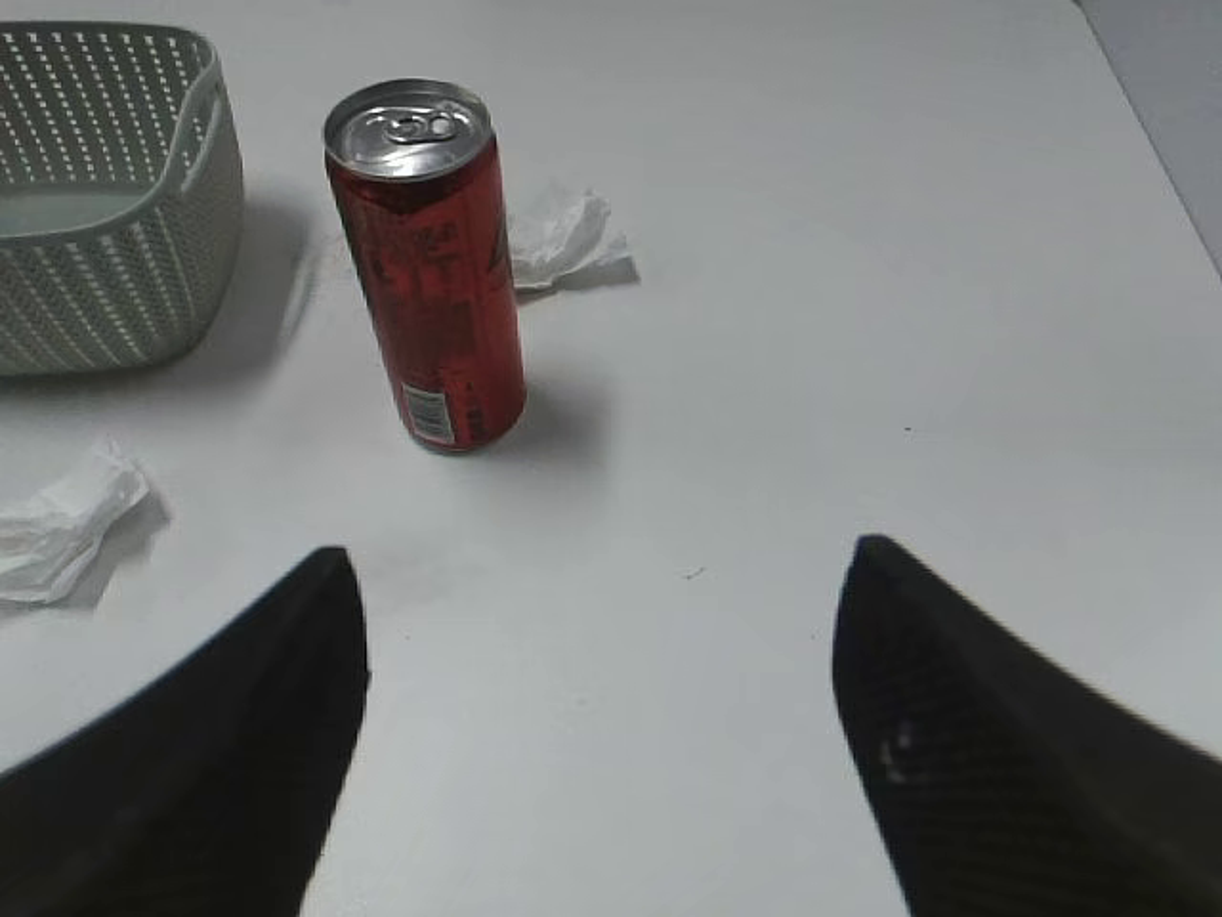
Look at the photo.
For a two-finger grasp, how wide is the can?

That'd be about 2.1 inches.

What is the true length of the can, not its size in pixels?

Roughly 5.8 inches.

What is the depth value of the can?

Roughly 12.4 inches from the viewpoint.

